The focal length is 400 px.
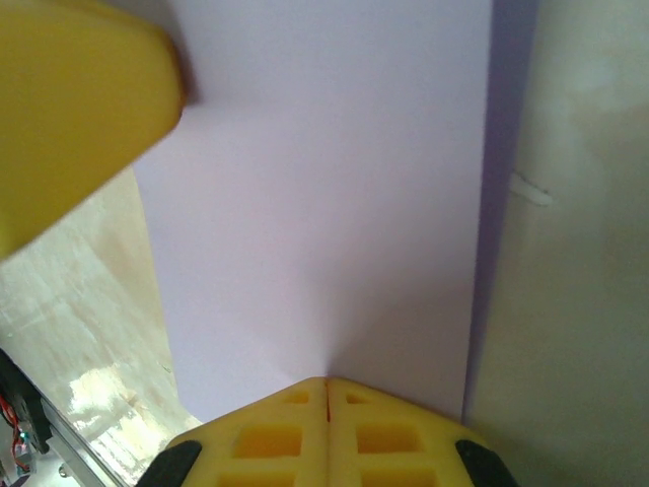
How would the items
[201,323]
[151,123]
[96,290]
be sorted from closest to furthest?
1. [151,123]
2. [201,323]
3. [96,290]

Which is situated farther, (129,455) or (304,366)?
(129,455)

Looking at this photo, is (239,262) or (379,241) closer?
(379,241)

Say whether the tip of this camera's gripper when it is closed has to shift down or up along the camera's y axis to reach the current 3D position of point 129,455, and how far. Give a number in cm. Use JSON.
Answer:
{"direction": "down", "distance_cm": 7.6}

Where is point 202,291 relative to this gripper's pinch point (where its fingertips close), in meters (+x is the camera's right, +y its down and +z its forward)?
(-0.035, -0.023, 0.019)

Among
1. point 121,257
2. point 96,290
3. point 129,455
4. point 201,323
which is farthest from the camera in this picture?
point 129,455

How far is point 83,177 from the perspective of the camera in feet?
0.199

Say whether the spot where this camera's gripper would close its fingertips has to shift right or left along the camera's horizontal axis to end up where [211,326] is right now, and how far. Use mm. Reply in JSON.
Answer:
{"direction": "left", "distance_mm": 33}

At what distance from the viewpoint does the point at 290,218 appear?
0.271ft

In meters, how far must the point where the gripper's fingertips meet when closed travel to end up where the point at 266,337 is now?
0.021

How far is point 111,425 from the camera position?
215 millimetres

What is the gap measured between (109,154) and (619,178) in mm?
72

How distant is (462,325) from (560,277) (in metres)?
0.017

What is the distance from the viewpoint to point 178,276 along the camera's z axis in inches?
4.64

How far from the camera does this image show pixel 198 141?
0.092m

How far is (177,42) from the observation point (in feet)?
0.283

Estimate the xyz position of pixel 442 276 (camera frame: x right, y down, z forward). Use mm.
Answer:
(19, 5, 66)

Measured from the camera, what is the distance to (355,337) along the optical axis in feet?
0.269

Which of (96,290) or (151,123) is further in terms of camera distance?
(96,290)

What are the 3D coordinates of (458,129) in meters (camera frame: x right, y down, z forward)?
(0.019, -0.017, 0.057)

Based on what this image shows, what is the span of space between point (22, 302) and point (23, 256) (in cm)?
5.3

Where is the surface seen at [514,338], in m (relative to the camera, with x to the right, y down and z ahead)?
(0.030, 0.014, 0.062)

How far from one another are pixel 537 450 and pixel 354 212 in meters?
0.050

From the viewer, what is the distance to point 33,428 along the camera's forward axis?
1.060ft

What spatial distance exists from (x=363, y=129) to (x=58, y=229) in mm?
159

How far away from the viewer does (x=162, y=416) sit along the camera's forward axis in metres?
0.164
